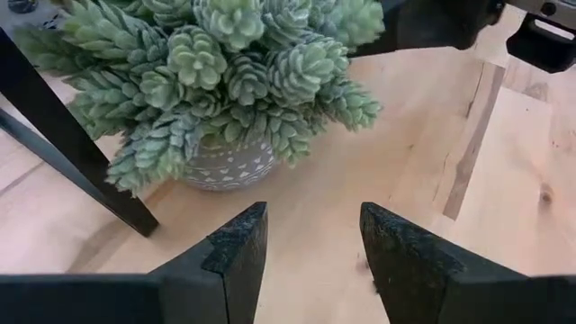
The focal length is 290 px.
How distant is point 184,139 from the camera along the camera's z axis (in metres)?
0.106

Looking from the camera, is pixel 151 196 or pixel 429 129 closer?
pixel 151 196

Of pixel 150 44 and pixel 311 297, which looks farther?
pixel 311 297

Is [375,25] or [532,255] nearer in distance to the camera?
[375,25]

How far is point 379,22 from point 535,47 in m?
0.094

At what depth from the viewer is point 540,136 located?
0.777 feet

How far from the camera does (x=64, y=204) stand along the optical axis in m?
0.184

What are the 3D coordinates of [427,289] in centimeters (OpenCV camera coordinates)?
(3.1, 2.8, 6.5)

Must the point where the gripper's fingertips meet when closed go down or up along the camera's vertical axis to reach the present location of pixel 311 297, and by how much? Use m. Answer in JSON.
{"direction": "down", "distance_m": 0.054}

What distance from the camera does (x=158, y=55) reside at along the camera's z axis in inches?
3.65

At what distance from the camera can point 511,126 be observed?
9.53 inches

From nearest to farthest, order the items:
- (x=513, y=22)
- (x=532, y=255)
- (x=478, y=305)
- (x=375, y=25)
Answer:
(x=478, y=305) → (x=375, y=25) → (x=532, y=255) → (x=513, y=22)

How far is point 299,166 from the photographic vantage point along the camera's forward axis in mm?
209

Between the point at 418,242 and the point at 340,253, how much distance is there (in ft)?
0.355

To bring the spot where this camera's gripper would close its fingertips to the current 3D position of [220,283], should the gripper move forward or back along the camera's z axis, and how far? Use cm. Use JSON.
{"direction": "back", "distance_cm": 5.5}

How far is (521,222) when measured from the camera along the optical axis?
0.628ft

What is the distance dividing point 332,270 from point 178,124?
119 millimetres

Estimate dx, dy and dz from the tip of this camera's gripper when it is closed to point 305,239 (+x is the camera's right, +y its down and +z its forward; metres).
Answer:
(-0.001, 0.027, 0.069)

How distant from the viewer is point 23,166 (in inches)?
7.83

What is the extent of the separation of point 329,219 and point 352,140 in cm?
6.9

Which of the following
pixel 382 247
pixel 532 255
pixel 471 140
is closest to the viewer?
pixel 382 247

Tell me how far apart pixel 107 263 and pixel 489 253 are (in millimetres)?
228

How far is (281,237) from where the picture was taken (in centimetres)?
17.8

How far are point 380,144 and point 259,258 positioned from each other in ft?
0.535

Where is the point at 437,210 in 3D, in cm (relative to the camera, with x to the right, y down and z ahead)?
(9.9, 3.0, 19.4)

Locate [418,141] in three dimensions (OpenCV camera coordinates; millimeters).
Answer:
(100, -18, 228)

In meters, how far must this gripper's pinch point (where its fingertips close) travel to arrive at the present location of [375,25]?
0.082
